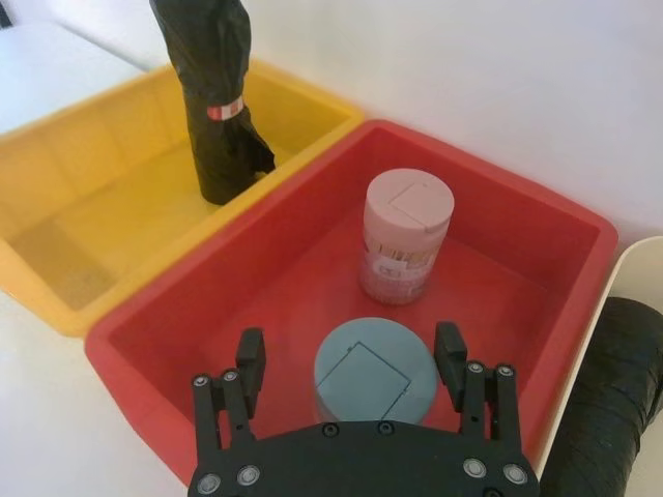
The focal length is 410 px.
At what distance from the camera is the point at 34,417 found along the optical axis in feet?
0.74

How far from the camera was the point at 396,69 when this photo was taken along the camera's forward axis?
288 millimetres

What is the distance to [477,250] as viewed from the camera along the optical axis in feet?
1.00

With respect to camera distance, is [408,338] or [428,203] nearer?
[408,338]

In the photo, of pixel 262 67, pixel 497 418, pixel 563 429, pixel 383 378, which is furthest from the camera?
pixel 262 67

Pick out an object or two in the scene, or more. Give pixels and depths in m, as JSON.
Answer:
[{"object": "pink jar", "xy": [406, 234], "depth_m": 0.220}, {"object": "blue jar", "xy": [372, 381], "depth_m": 0.158}]

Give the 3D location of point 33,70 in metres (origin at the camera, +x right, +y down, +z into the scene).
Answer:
(-0.346, -0.206, 0.466)

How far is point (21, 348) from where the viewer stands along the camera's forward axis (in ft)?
0.82

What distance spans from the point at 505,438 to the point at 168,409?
0.413 feet

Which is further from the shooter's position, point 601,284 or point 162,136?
point 162,136

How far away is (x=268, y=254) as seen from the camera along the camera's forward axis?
0.853ft

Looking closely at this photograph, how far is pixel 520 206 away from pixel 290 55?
22.0 cm

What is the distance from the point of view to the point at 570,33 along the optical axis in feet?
0.70

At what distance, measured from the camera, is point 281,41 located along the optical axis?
335 millimetres

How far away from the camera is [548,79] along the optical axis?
23.3 cm

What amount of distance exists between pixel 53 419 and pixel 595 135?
1.150 ft

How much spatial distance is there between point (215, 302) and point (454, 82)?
208 millimetres

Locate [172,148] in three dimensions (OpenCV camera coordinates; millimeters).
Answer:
(-148, -92, 373)
